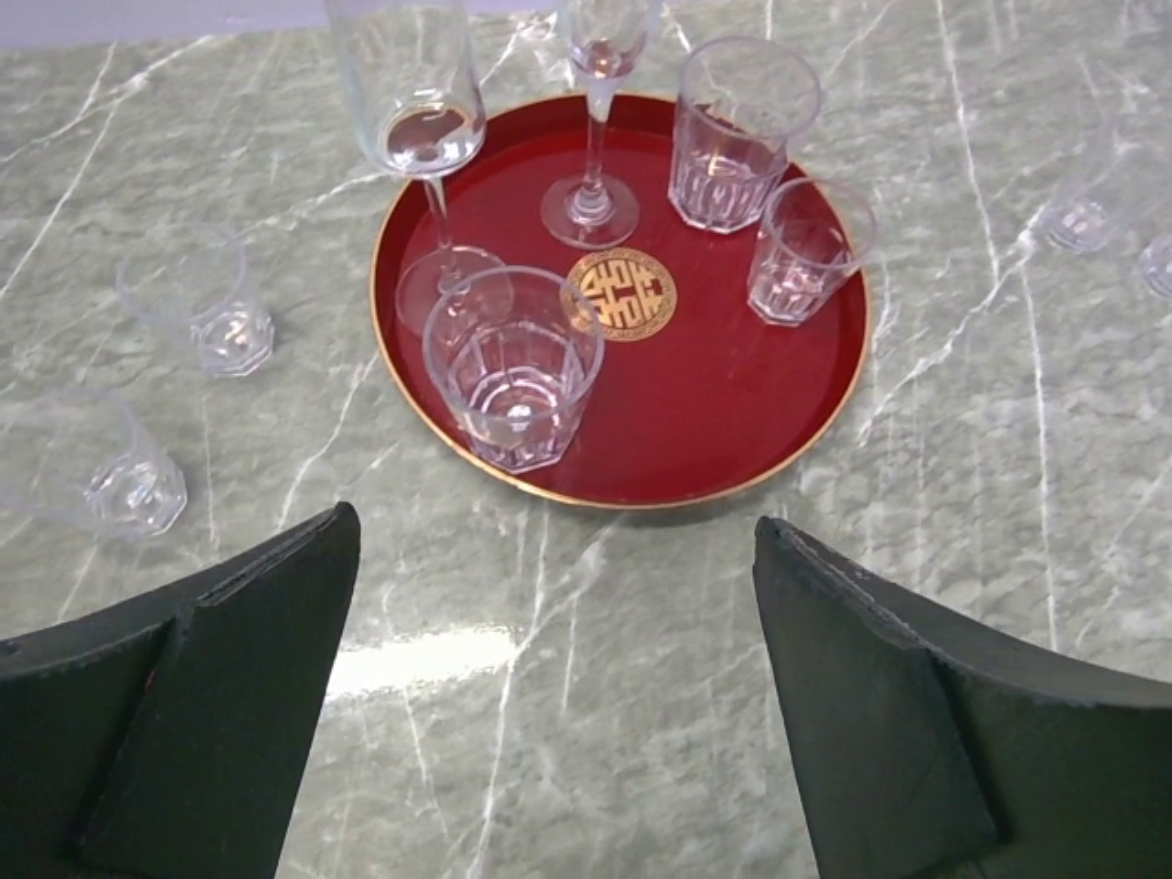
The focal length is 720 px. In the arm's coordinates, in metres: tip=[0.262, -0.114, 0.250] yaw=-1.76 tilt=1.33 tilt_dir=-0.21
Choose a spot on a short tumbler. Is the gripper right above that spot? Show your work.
Short tumbler: pixel (515, 337)
Where the gripper would land: (535, 679)
Offset right in the picture ≈ -0.018 m
Offset up in the picture ≈ 0.175 m
Picture right, in the arm's axes = (cos(yaw), sin(yaw)) = (cos(-1.76), sin(-1.76)) = (-0.188, -0.982)
Picture up, in the arm's axes = (-sin(yaw), cos(yaw)) = (0.982, -0.188)
Move = offset right × picture right + offset up × picture up = -0.018 × (-0.188, -0.982) + 0.175 × (0.982, -0.188) = (0.175, -0.015) m
New position = tip + move = (0.262, -0.114) + (0.175, -0.015) = (0.437, -0.129) m
Length of the move = √(0.175² + (-0.015)²) = 0.176 m
Lined up (within 0.02 m)? 0.176 ≥ 0.02, so no
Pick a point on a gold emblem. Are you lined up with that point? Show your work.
Gold emblem: pixel (625, 282)
Where the gripper would land: (535, 679)
Offset right in the picture ≈ 0.047 m
Offset up in the picture ≈ 0.241 m
Picture right, in the arm's axes = (cos(yaw), sin(yaw)) = (cos(-1.76), sin(-1.76)) = (-0.188, -0.982)
Picture up, in the arm's axes = (-sin(yaw), cos(yaw)) = (0.982, -0.188)
Move = offset right × picture right + offset up × picture up = 0.047 × (-0.188, -0.982) + 0.241 × (0.982, -0.188) = (0.228, -0.091) m
New position = tip + move = (0.262, -0.114) + (0.228, -0.091) = (0.490, -0.205) m
Length of the move = √(0.228² + (-0.091)²) = 0.245 m
Lined up (within 0.02 m)? 0.245 ≥ 0.02, so no
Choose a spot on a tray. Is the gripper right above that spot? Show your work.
Tray: pixel (709, 398)
Where the gripper would land: (535, 679)
Offset right in the picture ≈ 0.097 m
Offset up in the picture ≈ 0.162 m
Picture right, in the arm's axes = (cos(yaw), sin(yaw)) = (cos(-1.76), sin(-1.76)) = (-0.188, -0.982)
Picture up, in the arm's axes = (-sin(yaw), cos(yaw)) = (0.982, -0.188)
Move = offset right × picture right + offset up × picture up = 0.097 × (-0.188, -0.982) + 0.162 × (0.982, -0.188) = (0.141, -0.126) m
New position = tip + move = (0.262, -0.114) + (0.141, -0.126) = (0.403, -0.240) m
Length of the move = √(0.141² + (-0.126)²) = 0.189 m
Lined up (within 0.02 m)? 0.189 ≥ 0.02, so no
